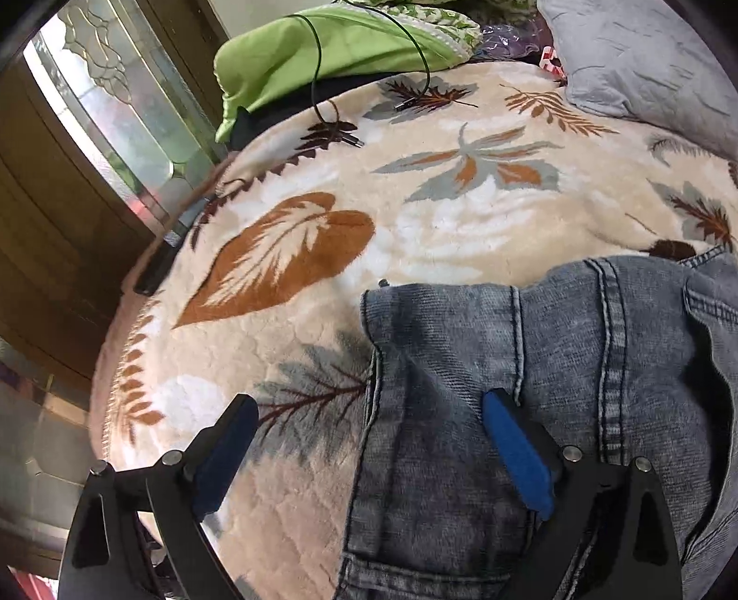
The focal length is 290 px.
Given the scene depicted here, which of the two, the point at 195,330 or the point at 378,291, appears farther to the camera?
the point at 195,330

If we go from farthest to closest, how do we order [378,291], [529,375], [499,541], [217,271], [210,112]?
[210,112], [217,271], [378,291], [529,375], [499,541]

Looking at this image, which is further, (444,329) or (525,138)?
(525,138)

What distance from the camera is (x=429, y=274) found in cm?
15.6

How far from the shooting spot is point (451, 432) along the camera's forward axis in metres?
0.09

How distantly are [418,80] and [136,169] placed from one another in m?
0.66

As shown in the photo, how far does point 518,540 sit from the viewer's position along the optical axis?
6.5 cm

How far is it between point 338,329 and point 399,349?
0.05 m

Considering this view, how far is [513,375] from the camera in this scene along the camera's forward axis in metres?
0.10

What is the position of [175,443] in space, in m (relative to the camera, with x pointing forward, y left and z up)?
(0.137, 0.122, -0.089)

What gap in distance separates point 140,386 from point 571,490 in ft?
0.88

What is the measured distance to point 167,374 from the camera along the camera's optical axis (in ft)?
0.55

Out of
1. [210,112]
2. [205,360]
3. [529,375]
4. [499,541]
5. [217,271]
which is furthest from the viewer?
[210,112]

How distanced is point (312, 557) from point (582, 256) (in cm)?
20.9

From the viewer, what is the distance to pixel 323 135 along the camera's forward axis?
0.997ft

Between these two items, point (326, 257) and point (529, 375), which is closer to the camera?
point (529, 375)

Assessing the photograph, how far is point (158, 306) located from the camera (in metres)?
0.22

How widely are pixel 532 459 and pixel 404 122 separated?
1.125ft

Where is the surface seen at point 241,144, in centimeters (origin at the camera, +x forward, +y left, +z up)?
(36.3, 19.0, 23.6)

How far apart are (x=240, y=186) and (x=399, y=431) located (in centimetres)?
29.1

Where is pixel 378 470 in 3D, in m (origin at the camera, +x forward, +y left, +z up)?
(0.090, -0.004, -0.060)

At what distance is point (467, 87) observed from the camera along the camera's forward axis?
32.1 centimetres

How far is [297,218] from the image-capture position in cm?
21.3
